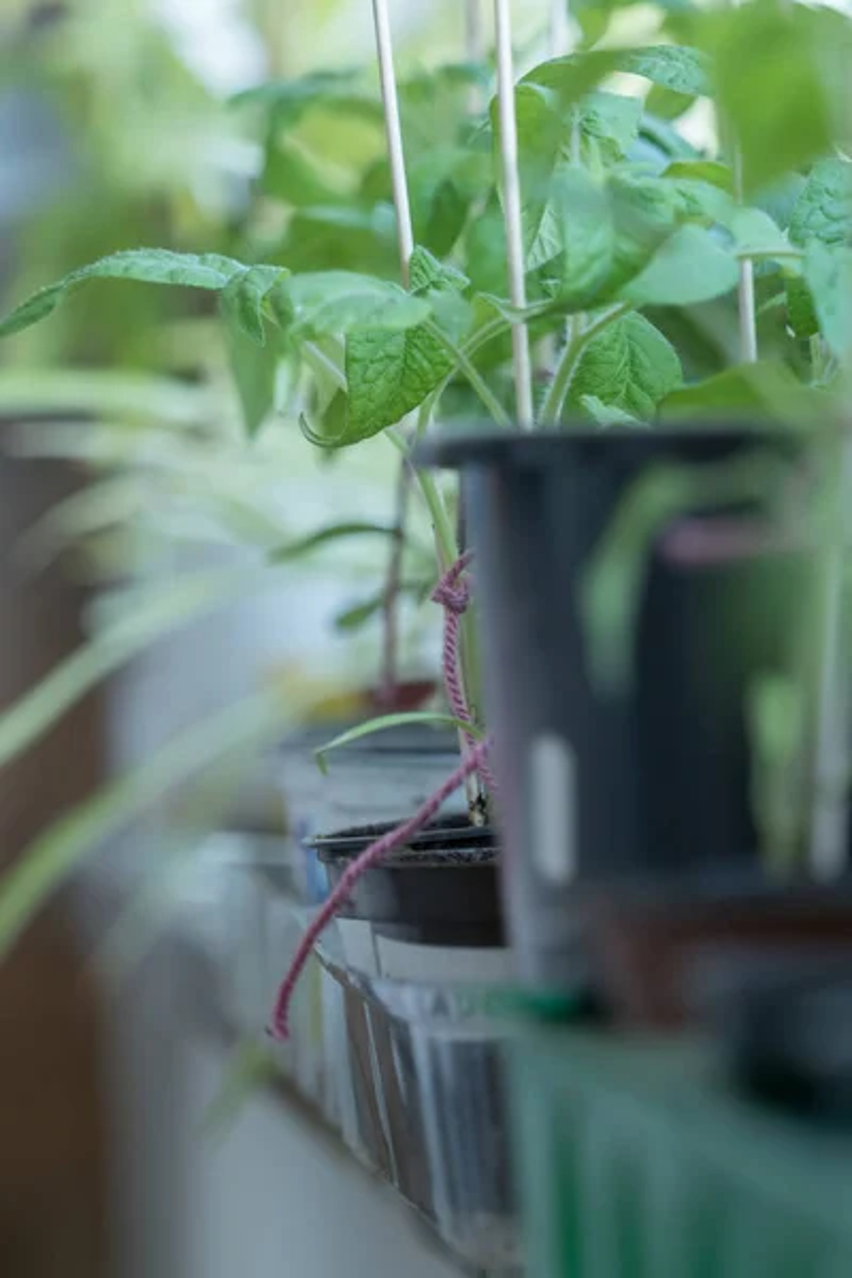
Relative to the camera, the green leaf near 405,352 sits at a depth of 52.0 centimetres.
Width-wise, the pink twine near 358,872 comes in at 0.4 centimetres.
The width of the green leaf near 405,352 is 2.4 centimetres.
The distance between the lens and the plant stem near 467,625 is 61.4 centimetres.
